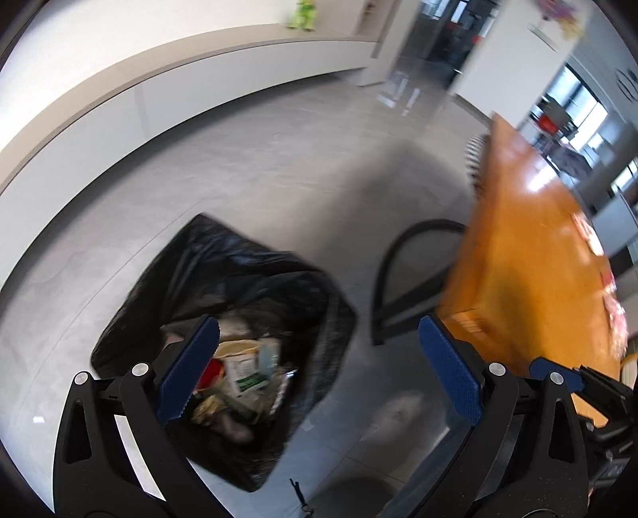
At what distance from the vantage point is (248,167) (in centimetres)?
72.6

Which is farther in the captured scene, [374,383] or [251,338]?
[374,383]

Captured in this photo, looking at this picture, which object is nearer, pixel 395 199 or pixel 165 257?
pixel 165 257

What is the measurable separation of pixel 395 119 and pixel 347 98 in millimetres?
283

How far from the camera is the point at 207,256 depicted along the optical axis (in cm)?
38.1

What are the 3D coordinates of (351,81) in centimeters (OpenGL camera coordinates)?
(19.3, 107.6, -123.3)

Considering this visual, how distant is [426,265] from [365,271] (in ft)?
0.699

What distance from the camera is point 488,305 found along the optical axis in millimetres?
145

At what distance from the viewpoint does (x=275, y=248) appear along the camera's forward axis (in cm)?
61.9

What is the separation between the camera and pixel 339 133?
0.926 meters

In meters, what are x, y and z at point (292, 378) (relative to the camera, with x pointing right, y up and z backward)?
(-0.048, -0.206, -0.382)

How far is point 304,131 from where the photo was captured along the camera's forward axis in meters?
0.881

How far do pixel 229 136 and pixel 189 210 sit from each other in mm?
358

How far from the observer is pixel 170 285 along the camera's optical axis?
1.243 ft

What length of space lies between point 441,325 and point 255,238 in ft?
1.891

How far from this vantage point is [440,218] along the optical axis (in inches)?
32.98

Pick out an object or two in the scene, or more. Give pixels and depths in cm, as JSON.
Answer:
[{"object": "black trash bag", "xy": [239, 271], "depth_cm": 38.0}, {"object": "orange wooden table", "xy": [530, 255], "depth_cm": 19.3}]
